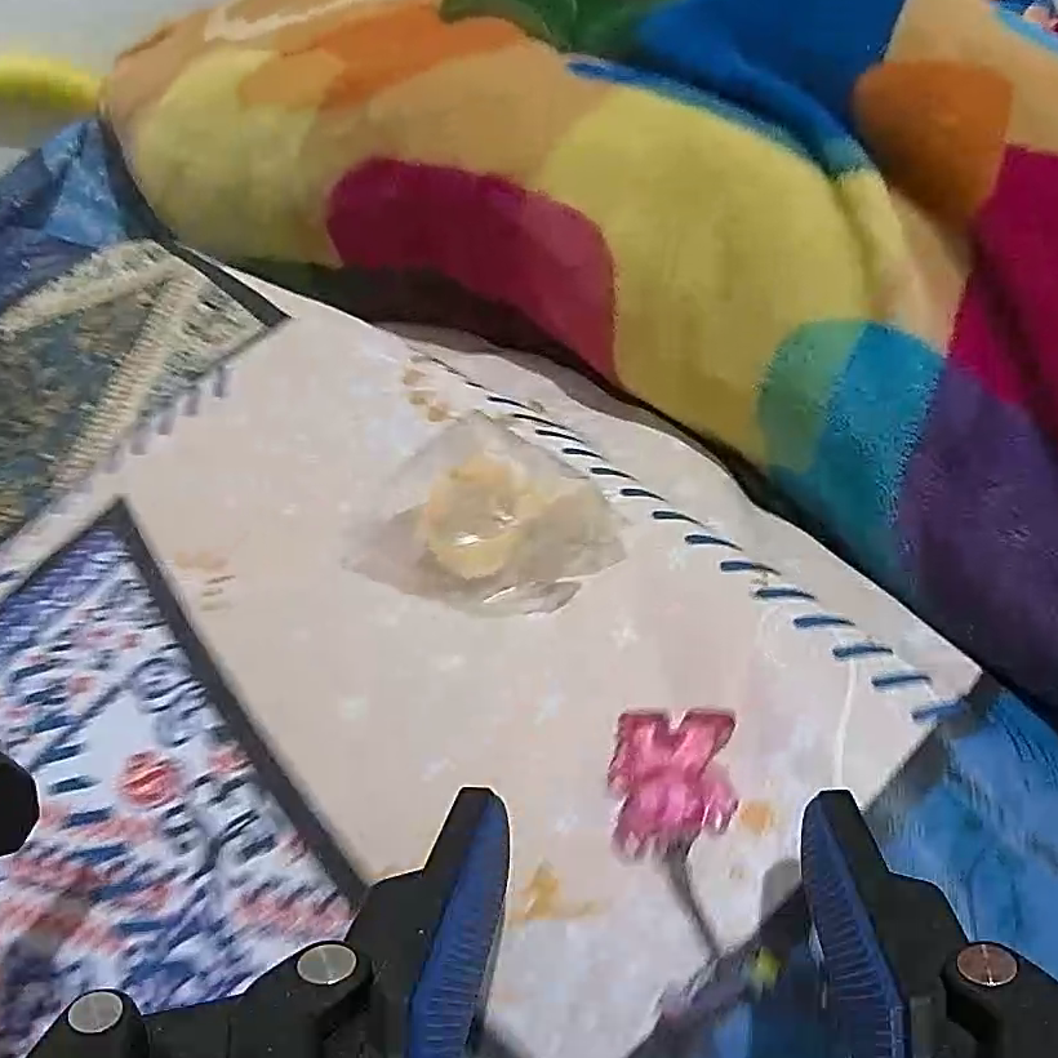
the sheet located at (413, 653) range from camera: 15.8 centimeters
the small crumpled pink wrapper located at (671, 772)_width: 2.2 centimeters
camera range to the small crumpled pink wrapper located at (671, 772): 14.2 centimeters
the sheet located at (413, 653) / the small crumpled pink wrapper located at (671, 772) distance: 5.8 centimeters
